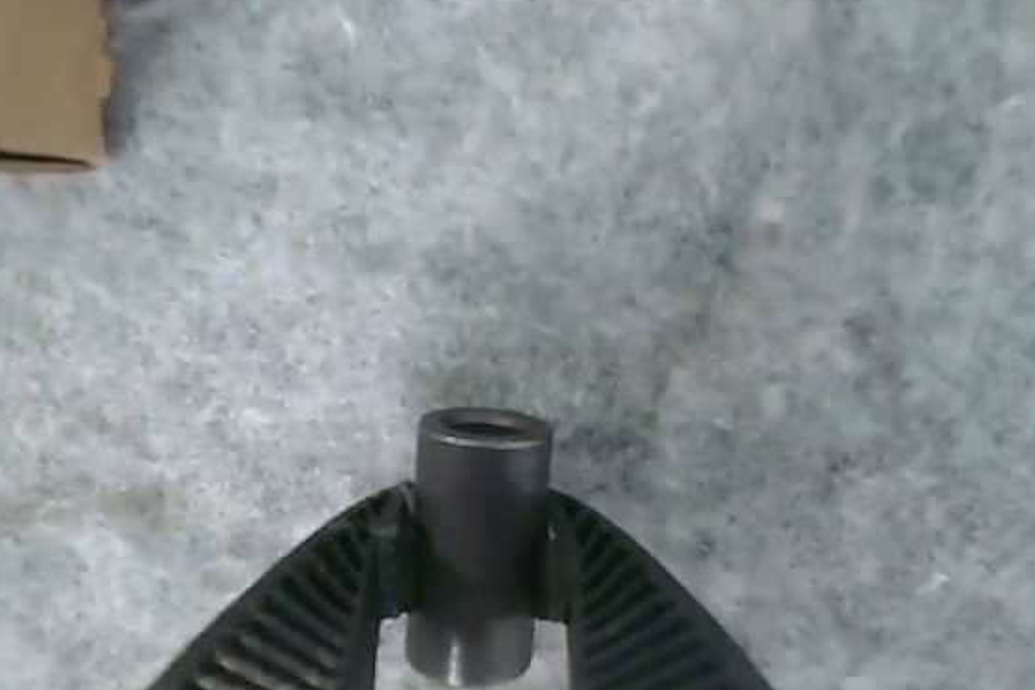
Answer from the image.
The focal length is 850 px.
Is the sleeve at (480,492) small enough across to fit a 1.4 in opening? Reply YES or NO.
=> YES.
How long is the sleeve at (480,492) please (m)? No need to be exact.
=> Approximately 0.04 m.
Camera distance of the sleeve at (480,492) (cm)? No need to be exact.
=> Approximately 11 cm.
